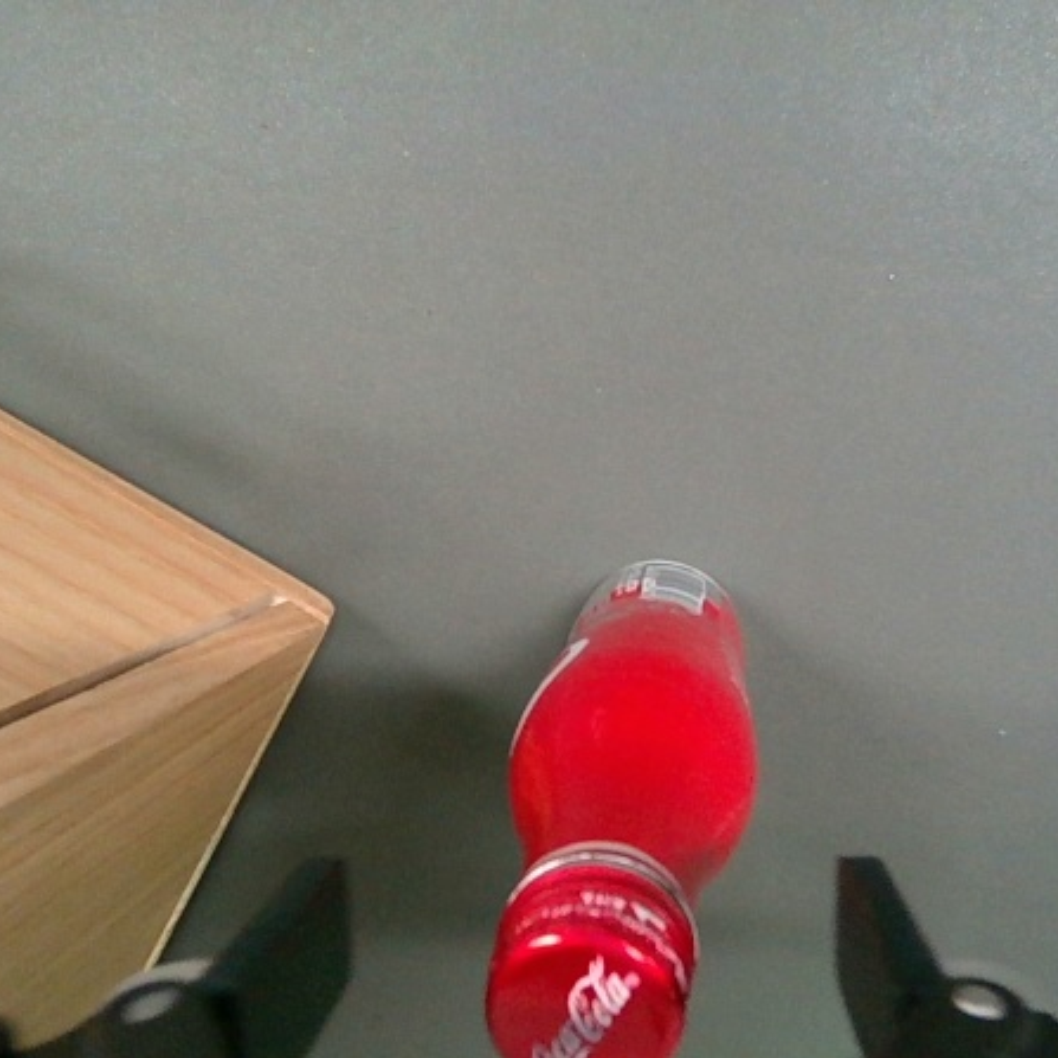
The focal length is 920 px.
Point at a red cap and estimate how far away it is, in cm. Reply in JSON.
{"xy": [592, 964], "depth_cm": 11.3}
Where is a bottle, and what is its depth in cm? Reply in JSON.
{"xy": [635, 770], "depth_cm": 15.9}
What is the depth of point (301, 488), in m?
0.292
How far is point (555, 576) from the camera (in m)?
0.294
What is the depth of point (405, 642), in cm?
30.1
